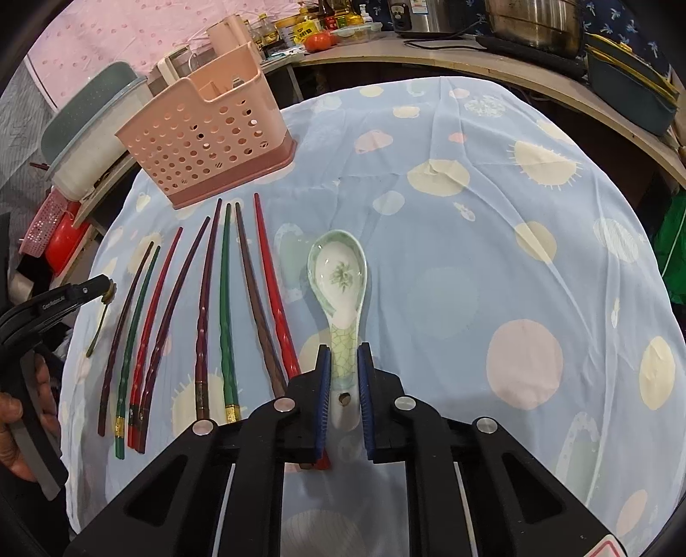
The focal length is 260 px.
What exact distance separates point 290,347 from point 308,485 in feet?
0.267

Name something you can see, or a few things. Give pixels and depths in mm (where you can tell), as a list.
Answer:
- gold flower spoon [100,320]
- pink holder [206,141]: 221 mm

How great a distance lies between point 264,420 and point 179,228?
0.930 ft

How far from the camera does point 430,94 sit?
0.906 feet

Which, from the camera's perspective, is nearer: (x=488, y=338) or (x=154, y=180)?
(x=488, y=338)

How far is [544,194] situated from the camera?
15.4 centimetres

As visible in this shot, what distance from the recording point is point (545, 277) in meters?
0.128

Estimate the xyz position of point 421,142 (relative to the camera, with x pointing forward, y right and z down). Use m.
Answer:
(0.223, 0.074, -0.142)

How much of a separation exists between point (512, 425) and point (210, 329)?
0.661 feet

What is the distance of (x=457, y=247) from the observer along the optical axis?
155 mm

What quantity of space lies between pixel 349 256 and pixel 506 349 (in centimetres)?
10.8

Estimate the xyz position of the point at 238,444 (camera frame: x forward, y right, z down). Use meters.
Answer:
(0.060, -0.029, 0.043)

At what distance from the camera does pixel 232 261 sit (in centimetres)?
20.6

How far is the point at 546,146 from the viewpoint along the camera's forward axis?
6.90 inches

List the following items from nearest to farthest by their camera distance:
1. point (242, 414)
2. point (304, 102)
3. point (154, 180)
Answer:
point (242, 414) < point (154, 180) < point (304, 102)

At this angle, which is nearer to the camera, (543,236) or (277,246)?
(543,236)

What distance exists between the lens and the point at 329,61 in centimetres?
52.1

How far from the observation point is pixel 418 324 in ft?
0.462
